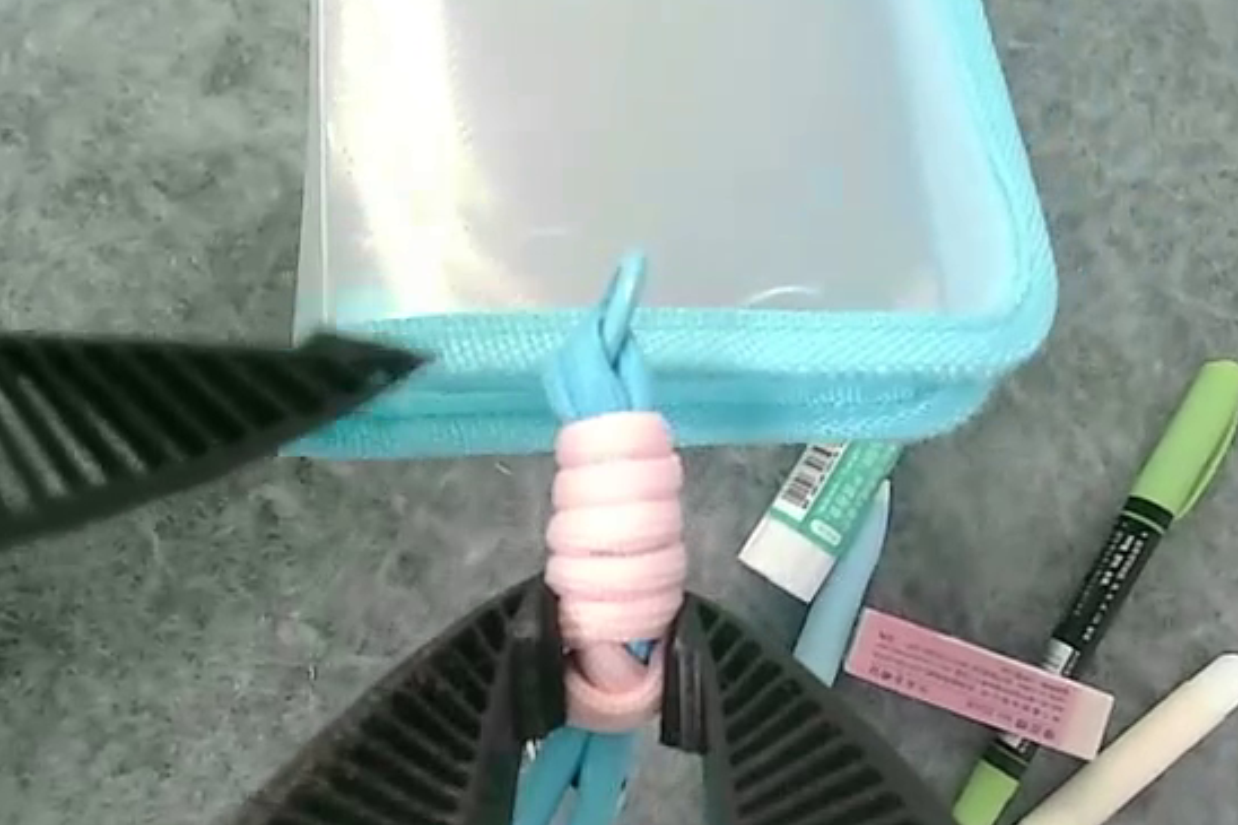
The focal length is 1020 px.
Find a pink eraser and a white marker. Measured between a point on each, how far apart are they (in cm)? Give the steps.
Pink eraser: pixel (979, 685), depth ~ 23.4 cm
White marker: pixel (1126, 783), depth ~ 24.9 cm
Gap across the image ~ 4.8 cm
Depth gap = 24.9 - 23.4 = 1.5 cm
Straight-line distance = sqrt(gap across the image**2 + depth gap**2) = sqrt(4.8**2 + 1.5**2) = 5.0 cm
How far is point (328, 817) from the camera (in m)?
0.090
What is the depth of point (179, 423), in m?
0.115
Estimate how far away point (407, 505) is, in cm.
23.4
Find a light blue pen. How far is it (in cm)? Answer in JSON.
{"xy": [832, 570], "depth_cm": 23.8}
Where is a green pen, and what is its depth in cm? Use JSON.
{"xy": [1114, 559], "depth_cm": 25.0}
